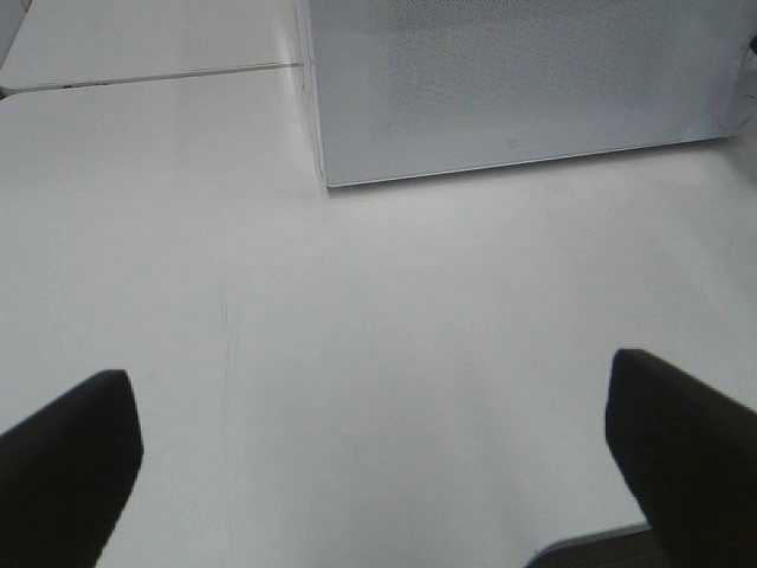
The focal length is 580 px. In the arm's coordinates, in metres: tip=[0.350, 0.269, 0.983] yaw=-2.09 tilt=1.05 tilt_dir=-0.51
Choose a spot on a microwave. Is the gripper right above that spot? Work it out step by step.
Microwave: at (521, 83)
Going straight down, the gripper lands: below the picture
Offset right in the picture ≈ 0.121 m
Offset up in the picture ≈ 0.366 m
Picture right, in the arm's axes = (cos(yaw), sin(yaw)) = (cos(-2.09), sin(-2.09)) = (-0.496, -0.868)
Picture up, in the arm's axes = (-sin(yaw), cos(yaw)) = (0.868, -0.496)
Move = offset right × picture right + offset up × picture up = 0.121 × (-0.496, -0.868) + 0.366 × (0.868, -0.496) = (0.258, -0.287) m
Target = tip + move = (0.350, 0.269) + (0.258, -0.287) = (0.608, -0.018) m
Length of the move = √(0.258² + (-0.287)²) = 0.386 m
Lined up (within 0.02 m)? 0.386 ≥ 0.02, so no
